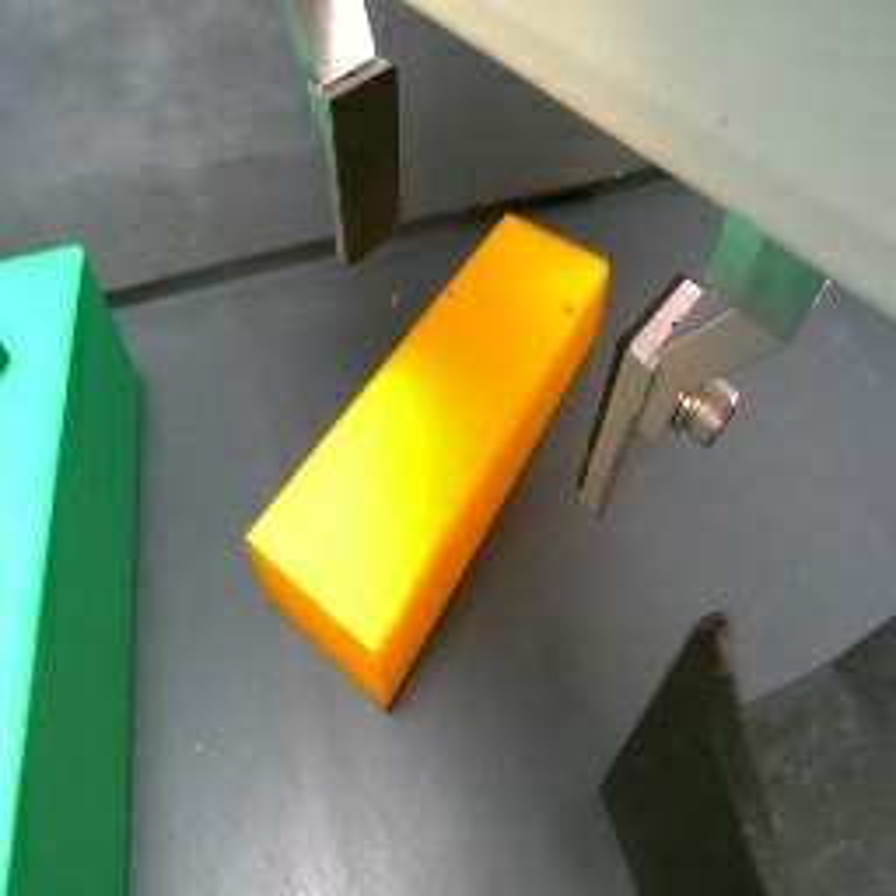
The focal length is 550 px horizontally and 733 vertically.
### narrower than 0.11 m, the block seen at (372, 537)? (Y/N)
Y

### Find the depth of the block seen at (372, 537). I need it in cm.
15.7 cm

